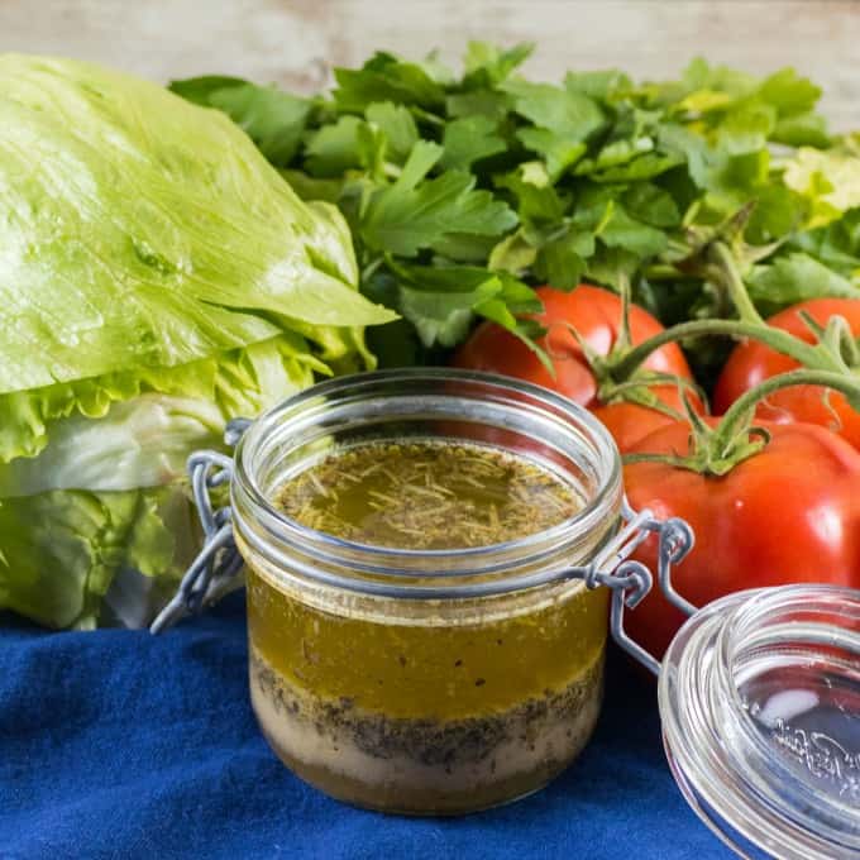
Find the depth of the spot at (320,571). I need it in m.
Depth: 0.439 meters.
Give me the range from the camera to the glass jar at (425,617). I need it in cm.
Estimated at 43.5 centimeters.
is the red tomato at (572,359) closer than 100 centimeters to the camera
Yes
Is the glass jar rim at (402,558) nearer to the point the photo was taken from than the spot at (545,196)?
Yes
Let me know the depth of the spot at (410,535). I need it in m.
The camera is 0.459 meters from the spot at (410,535).
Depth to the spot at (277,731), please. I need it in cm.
46.7 centimeters, roughly.
